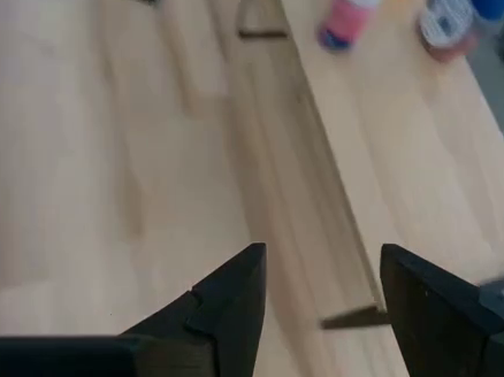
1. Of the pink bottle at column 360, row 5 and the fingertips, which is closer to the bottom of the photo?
The fingertips.
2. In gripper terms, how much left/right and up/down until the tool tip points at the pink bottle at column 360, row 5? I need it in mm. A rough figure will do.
Right: 44 mm; up: 94 mm.
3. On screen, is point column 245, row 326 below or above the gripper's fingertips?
Below.
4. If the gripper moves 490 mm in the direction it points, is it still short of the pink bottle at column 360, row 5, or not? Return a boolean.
False
